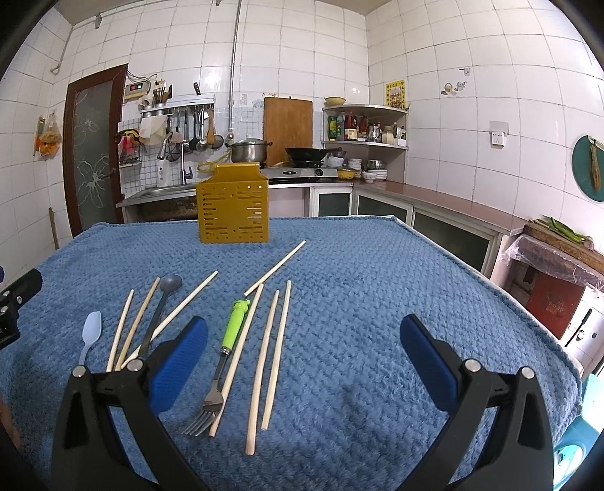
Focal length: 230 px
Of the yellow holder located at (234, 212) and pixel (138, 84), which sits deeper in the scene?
pixel (138, 84)
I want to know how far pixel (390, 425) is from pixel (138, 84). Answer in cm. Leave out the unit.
216.9
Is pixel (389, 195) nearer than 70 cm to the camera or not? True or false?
false
